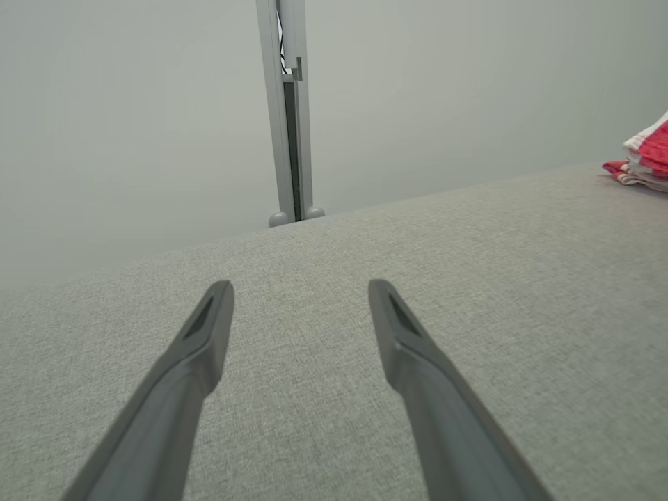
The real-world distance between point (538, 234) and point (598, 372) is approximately 0.152 meters.
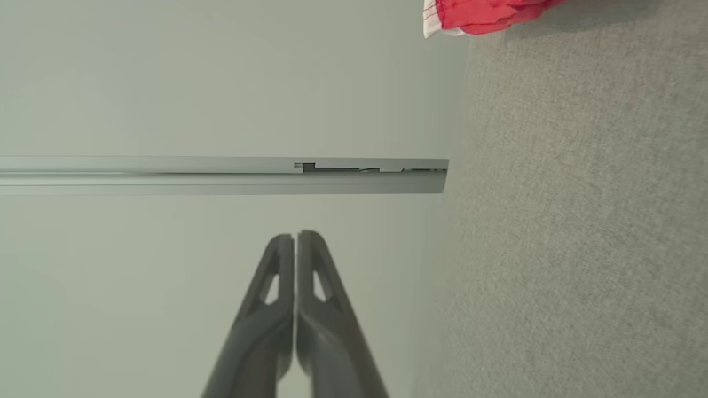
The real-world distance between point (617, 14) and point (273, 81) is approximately 0.541 meters.
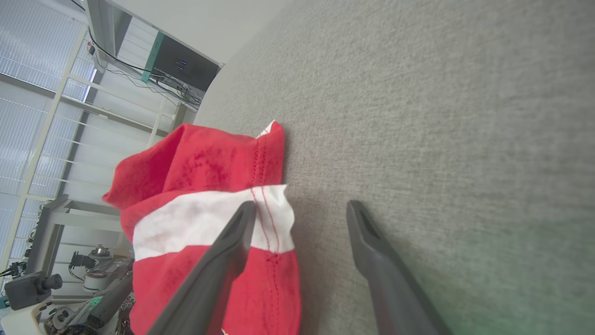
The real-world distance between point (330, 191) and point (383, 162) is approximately 0.032 meters.
